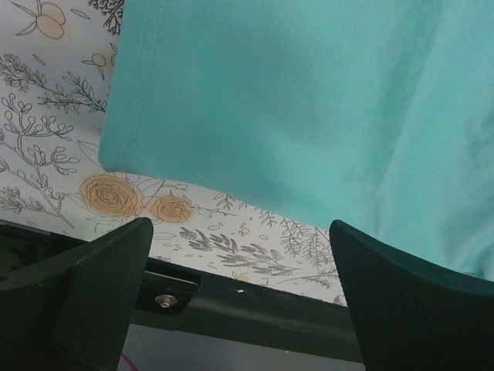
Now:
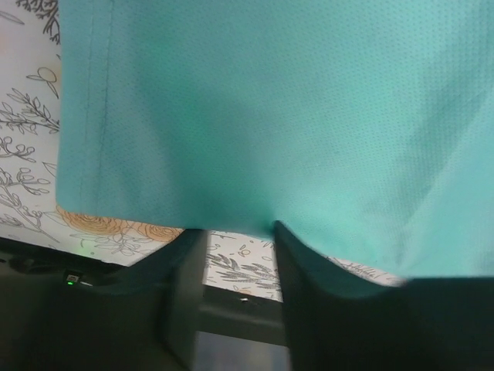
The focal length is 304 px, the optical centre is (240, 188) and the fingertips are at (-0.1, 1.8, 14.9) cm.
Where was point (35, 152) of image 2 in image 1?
[73, 131]
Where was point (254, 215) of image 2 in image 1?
[255, 183]
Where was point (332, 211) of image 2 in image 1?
[319, 181]
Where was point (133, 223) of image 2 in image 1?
[148, 201]
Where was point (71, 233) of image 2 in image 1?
[87, 217]
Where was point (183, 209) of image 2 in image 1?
[202, 167]
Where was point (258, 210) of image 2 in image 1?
[258, 179]
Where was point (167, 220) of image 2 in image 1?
[188, 178]
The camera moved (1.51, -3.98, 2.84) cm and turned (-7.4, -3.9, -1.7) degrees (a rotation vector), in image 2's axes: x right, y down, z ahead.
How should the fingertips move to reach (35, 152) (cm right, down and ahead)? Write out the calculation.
Same point in image 1: (73, 131)
Lens distortion: small
Corrected for the turn = (73, 131) rotated by (7.4, 3.9, 1.7) degrees = (96, 87)
Parallax in y = 87 − 152 = -65 px
Pixels from centre = 87 − 188 = -101 px
Depth = (focal length × move down − pixels from centre × move ahead) ÷ parallax = (304 × (-3.98) − (-101) × 2.84) ÷ (-65) = (-1209.92 − (-286.84)) ÷ (-65) = -923.08 ÷ (-65) = 14.2 cm
Right of the camera ≈ -9.8 cm
Down from the camera ≈ -1.7 cm
From the fingertips = (right, down, depth) − fingertips = (-9.8, -1.7, 14.2) − (-0.1, 1.8, 14.9) = (-9.7, -3.5, -0.7) cm
Would closing now pinch that exact spot? no
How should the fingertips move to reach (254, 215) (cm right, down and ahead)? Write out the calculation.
Same point in image 1: (255, 183)
Lens distortion: small
Corrected for the turn = (255, 183) rotated by (7.4, 3.9, 1.7) degrees = (277, 144)
Parallax in y = 144 − 215 = -71 px
Pixels from centre = 144 − 188 = -44 px
Depth = (focal length × move down − pixels from centre × move ahead) ÷ parallax = (304 × (-3.98) − (-44) × 2.84) ÷ (-71) = (-1209.92 − (-124.96)) ÷ (-71) = -1084.96 ÷ (-71) = 15.3 cm
Right of the camera = (x − centre x) × depth ÷ focal length = (254 − 240) × 15.3 ÷ 304 = 0.7 cm
Down from the camera = (y − centre y) × depth ÷ focal length = (215 − 188) × 15.3 ÷ 304 = 1.4 cm
From the fingertips = (right, down, depth) − fingertips = (0.7, 1.4, 15.3) − (-0.1, 1.8, 14.9) = (0.8, -0.4, 0.4) cm
Would closing now pinch that exact spot? maybe
